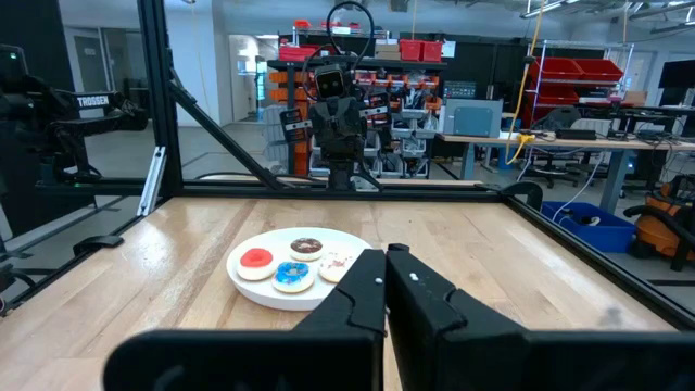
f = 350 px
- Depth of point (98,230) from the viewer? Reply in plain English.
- Along the camera's viewing axis, point (98,230) is 2.5 metres out.
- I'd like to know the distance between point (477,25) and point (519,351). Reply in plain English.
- Going straight from point (477,25) to point (519,351) covers 5.2 metres.
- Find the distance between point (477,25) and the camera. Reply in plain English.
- Measured from the camera, point (477,25) is 4.5 metres away.
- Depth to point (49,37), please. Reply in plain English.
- The distance from the camera to point (49,37) comes out to 2.3 metres.
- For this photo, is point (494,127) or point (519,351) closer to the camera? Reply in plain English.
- Of point (494,127) and point (519,351), the shallower in depth is point (519,351).
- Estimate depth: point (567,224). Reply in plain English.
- Measured from the camera, point (567,224) is 2.3 metres away.
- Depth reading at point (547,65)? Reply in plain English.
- Looking through the camera, point (547,65) is about 3.5 metres away.
